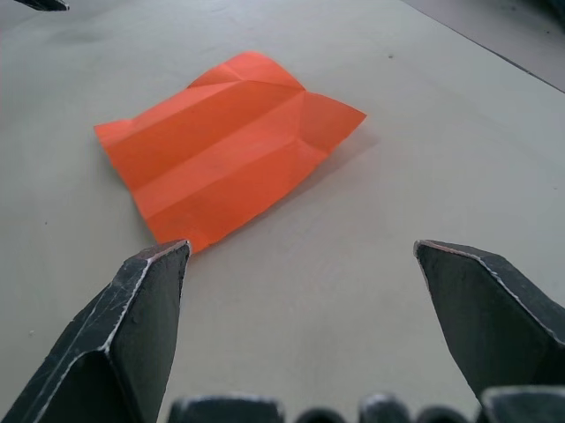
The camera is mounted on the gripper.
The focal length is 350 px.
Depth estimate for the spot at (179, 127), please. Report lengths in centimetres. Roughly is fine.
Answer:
About 23 cm.
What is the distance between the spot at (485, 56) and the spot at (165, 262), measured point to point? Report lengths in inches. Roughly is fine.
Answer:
About 11 in.
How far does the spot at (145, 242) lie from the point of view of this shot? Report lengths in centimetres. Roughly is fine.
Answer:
About 19 cm.
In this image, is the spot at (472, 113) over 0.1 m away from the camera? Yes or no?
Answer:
Yes.
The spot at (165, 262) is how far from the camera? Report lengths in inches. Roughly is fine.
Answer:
About 3 in.
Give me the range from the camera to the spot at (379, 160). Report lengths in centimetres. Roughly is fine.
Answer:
About 20 cm.
